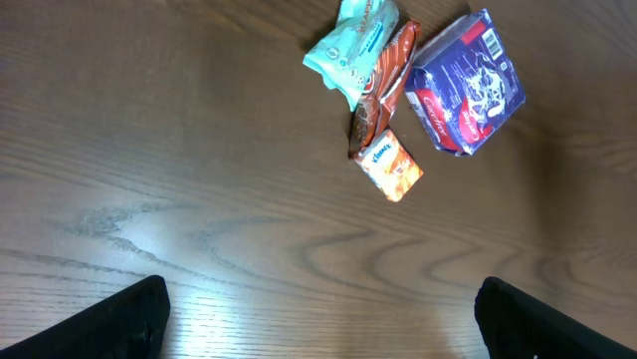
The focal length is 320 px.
> What translation of the gripper, in its own frame, lands the fingertips on the green packet? Measure in m.
right by 0.024 m, up by 0.041 m, forward by 0.283 m
